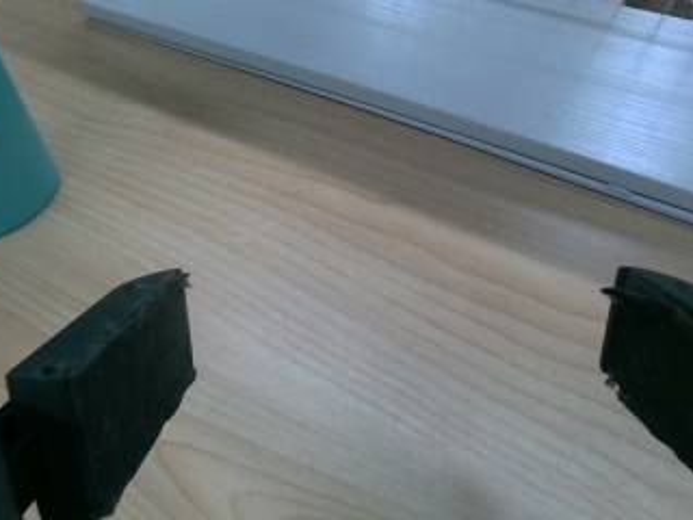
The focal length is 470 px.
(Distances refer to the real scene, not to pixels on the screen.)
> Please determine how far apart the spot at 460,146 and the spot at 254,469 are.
17 centimetres
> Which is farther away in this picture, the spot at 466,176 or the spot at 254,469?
the spot at 466,176
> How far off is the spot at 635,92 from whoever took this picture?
23 centimetres
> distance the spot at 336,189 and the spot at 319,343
8 centimetres
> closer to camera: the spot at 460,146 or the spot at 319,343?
the spot at 319,343
